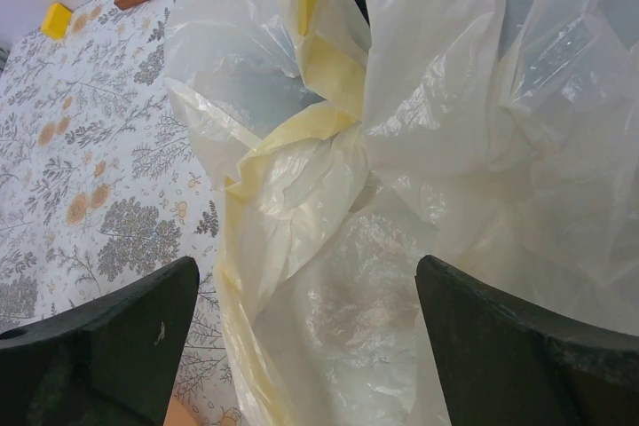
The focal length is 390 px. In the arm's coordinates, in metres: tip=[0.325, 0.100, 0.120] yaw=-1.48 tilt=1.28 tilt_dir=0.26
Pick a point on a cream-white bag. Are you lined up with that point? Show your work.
Cream-white bag: at (461, 134)
Going straight down, the gripper lands at: (396, 302)
Offset right in the picture ≈ 0.064 m
Offset up in the picture ≈ 0.032 m
Picture right, in the arm's axes = (cos(yaw), sin(yaw)) = (cos(-1.48), sin(-1.48)) = (0.091, -0.996)
Picture up, in the arm's axes = (-sin(yaw), cos(yaw)) = (0.996, 0.091)
Move = offset right × picture right + offset up × picture up = 0.064 × (0.091, -0.996) + 0.032 × (0.996, 0.091) = (0.038, -0.061) m
Target = tip + move = (0.325, 0.100) + (0.038, -0.061) = (0.363, 0.039) m
Distance to move = √(0.038² + (-0.061)²) = 0.072 m
Lined up (within 0.02 m)? 0.072 ≥ 0.02, so no
